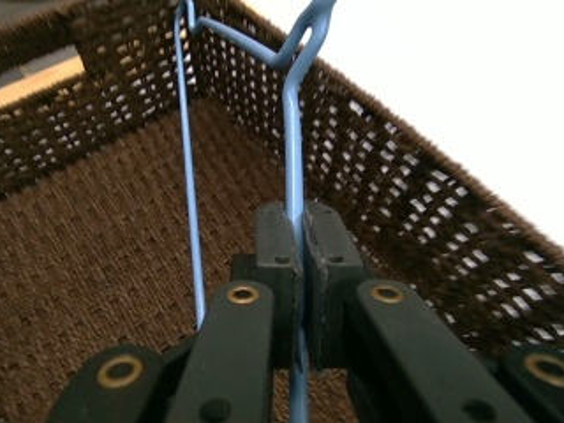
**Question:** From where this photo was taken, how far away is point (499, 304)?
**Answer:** 19.9 centimeters

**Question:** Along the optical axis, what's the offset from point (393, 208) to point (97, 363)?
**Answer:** -16.7 centimeters

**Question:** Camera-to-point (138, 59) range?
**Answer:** 29.3 centimeters

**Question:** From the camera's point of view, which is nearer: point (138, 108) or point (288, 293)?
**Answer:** point (288, 293)

